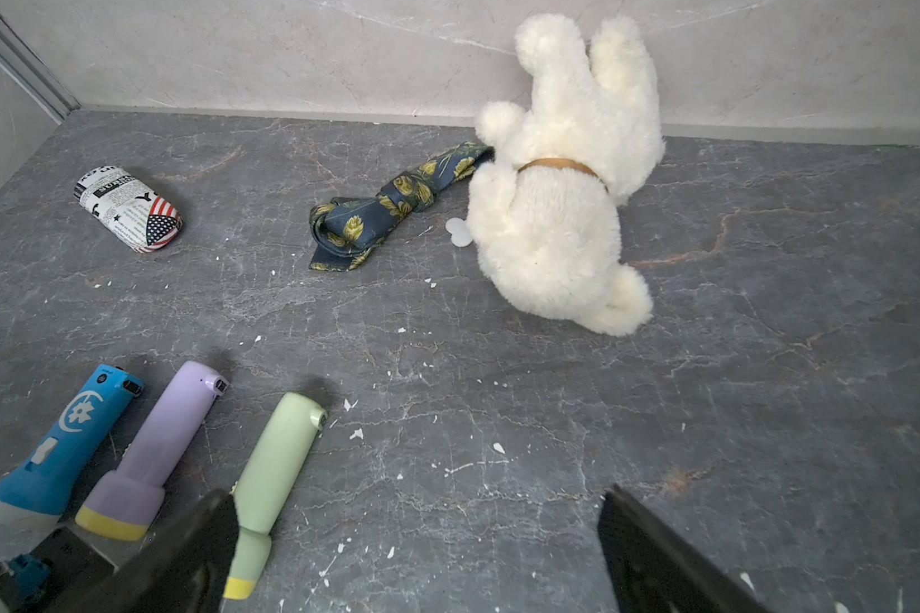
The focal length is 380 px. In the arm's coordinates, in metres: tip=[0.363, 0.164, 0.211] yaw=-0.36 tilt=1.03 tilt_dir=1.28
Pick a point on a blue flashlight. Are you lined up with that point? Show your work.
Blue flashlight: pixel (24, 502)
Where the gripper would land if it went straight down: (457, 532)
Offset right in the picture ≈ -0.309 m
Offset up in the picture ≈ 0.016 m
Picture right, in the arm's axes = (cos(yaw), sin(yaw)) = (cos(-0.36), sin(-0.36)) = (0.936, -0.352)
Picture up, in the arm's axes = (-sin(yaw), cos(yaw)) = (0.352, 0.936)
Move = offset right × picture right + offset up × picture up = -0.309 × (0.936, -0.352) + 0.016 × (0.352, 0.936) = (-0.284, 0.124) m
Target = tip + move = (0.363, 0.164) + (-0.284, 0.124) = (0.079, 0.288) m
Distance to move = √((-0.284)² + 0.124²) = 0.310 m
Lined up (within 0.02 m)? 0.310 ≥ 0.02, so no
